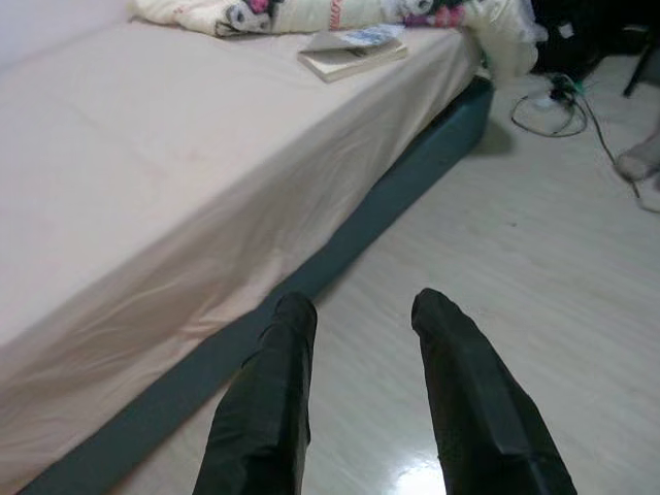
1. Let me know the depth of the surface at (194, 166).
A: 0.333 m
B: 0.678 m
B
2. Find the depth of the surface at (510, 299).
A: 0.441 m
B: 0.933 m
B
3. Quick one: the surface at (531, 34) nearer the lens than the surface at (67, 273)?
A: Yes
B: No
B
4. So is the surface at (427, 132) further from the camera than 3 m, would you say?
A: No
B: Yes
A
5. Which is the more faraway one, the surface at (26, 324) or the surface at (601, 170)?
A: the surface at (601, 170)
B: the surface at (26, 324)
A
